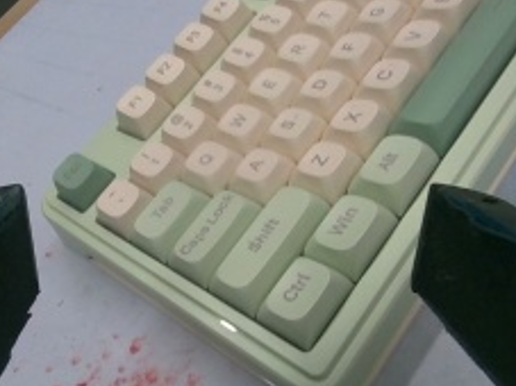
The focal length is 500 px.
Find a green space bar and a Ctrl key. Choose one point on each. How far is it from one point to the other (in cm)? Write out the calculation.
Green space bar: at (448, 94), depth ≈ 14.6 cm
Ctrl key: at (305, 298), depth ≈ 13.0 cm
Gap across the image ≈ 7.5 cm
Depth gap = 14.6 − 13.0 = 1.6 cm
Total distance = √(gap across the image² + depth gap²) = √(7.5² + 1.6²) = 7.7 cm
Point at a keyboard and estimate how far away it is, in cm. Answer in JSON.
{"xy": [346, 89], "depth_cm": 16.6}
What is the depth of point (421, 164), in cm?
14.0
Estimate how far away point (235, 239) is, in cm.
15.3
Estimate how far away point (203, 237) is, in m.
0.154
